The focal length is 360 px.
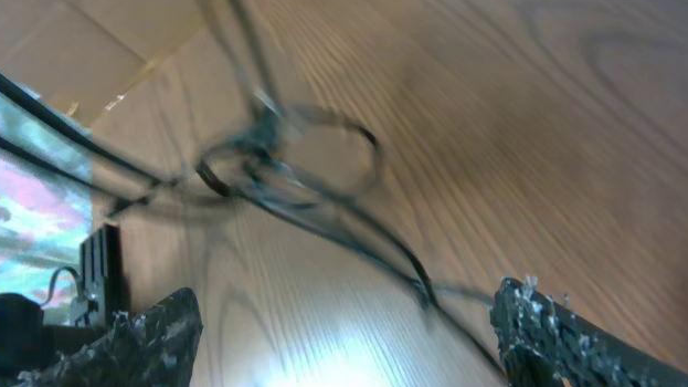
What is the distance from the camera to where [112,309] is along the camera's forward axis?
0.472 m

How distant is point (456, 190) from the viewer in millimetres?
347

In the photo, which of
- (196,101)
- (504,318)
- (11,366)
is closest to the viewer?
(504,318)

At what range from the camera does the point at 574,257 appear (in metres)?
0.282

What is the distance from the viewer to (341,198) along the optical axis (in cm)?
40.3

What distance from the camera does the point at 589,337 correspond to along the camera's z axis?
0.066 meters

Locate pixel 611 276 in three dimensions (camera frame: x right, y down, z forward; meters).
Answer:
(0.198, 0.062, 0.267)

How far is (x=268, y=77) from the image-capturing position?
558 mm

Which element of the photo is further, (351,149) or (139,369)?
(351,149)

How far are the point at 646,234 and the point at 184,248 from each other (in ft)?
1.623

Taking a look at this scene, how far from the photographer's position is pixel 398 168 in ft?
1.268

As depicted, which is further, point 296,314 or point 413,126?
point 413,126

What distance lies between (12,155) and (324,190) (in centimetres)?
81.6

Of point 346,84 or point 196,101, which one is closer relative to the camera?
point 346,84

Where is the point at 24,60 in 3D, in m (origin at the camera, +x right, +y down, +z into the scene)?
(-0.616, -0.257, 0.670)

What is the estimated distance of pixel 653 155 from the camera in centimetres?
28.7

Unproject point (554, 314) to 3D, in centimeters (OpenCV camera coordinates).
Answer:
(4.3, 2.5, 7.3)

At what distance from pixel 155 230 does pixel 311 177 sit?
0.273 m

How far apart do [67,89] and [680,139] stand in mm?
973

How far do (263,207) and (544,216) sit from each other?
309 millimetres

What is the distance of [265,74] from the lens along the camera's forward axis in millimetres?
565

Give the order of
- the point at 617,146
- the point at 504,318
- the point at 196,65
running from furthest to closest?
1. the point at 196,65
2. the point at 617,146
3. the point at 504,318

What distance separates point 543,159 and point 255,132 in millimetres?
369
